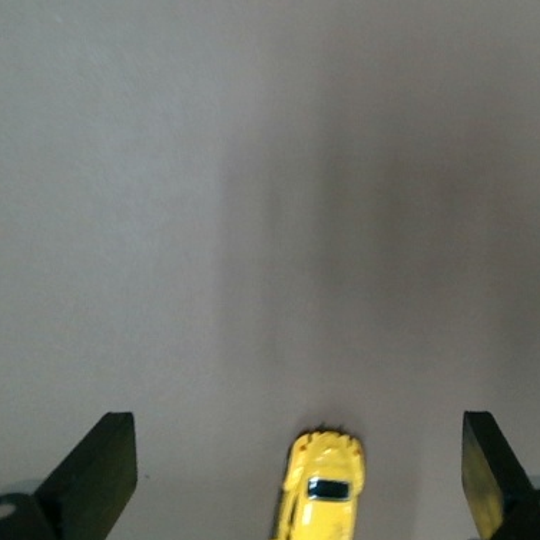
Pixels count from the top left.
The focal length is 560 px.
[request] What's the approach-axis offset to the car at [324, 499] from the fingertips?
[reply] Approximately 0.13 m
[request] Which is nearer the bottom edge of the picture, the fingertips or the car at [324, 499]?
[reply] The car at [324, 499]
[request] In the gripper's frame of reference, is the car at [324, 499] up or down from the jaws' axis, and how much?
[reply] 0.11 m down
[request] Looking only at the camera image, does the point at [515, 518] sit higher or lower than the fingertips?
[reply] Lower
